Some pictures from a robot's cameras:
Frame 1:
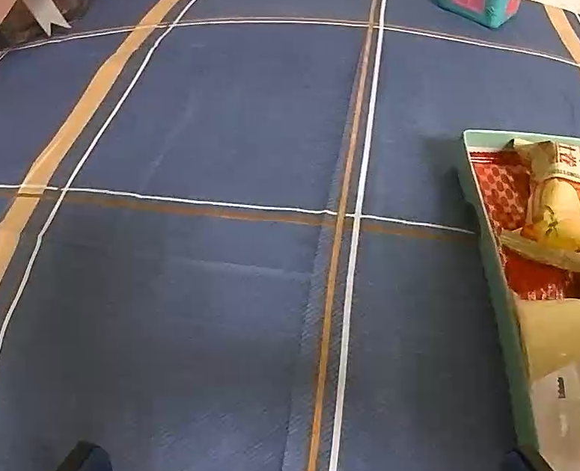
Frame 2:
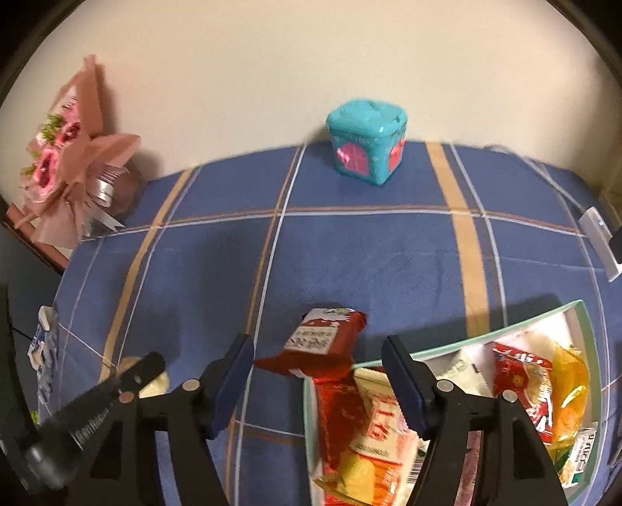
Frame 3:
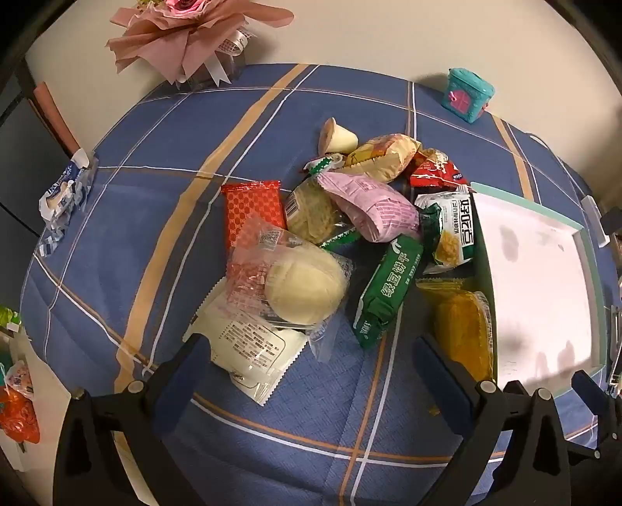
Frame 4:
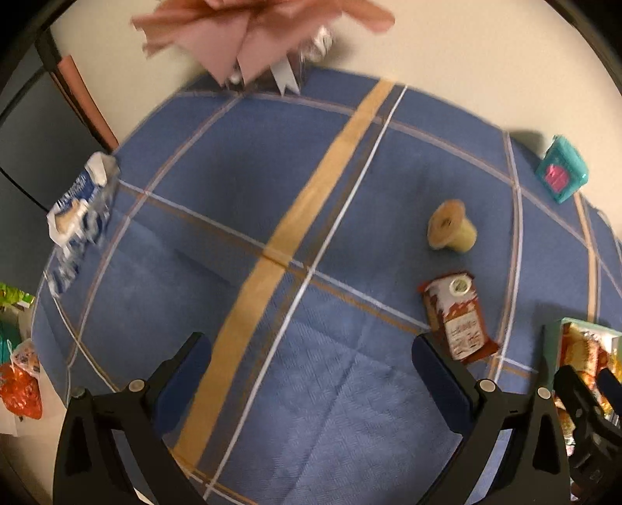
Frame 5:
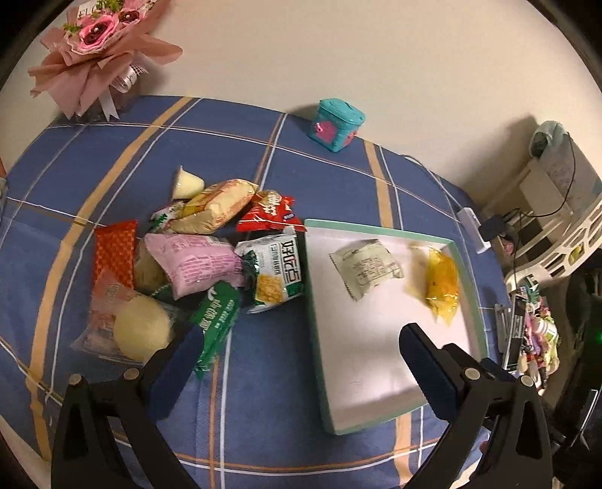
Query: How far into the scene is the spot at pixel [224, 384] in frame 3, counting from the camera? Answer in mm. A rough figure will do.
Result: ~165 mm.
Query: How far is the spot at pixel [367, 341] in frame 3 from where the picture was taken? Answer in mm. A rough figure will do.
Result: ~170 mm.
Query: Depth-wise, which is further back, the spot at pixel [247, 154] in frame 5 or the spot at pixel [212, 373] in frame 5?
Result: The spot at pixel [247, 154] in frame 5.
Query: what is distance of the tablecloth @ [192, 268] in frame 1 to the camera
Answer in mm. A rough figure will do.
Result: ~251 mm.
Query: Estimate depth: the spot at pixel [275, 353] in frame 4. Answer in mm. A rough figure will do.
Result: ~173 mm.
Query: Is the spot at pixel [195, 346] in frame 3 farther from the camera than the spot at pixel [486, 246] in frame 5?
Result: No.
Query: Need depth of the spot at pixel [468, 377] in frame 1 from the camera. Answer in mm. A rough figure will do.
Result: ~204 mm.
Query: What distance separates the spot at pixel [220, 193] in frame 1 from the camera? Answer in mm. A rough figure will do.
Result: ~282 mm.
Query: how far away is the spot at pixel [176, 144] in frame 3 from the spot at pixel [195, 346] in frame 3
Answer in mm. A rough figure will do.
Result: ~328 mm.
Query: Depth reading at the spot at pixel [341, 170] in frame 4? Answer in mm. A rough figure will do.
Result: ~231 mm.
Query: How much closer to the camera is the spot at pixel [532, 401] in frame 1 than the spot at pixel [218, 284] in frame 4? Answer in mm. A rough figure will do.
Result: 28 mm.
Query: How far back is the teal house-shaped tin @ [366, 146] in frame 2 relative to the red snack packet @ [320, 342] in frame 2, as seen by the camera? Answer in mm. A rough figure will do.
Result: ~78 mm.
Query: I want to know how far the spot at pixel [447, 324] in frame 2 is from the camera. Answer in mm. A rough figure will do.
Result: ~182 mm.
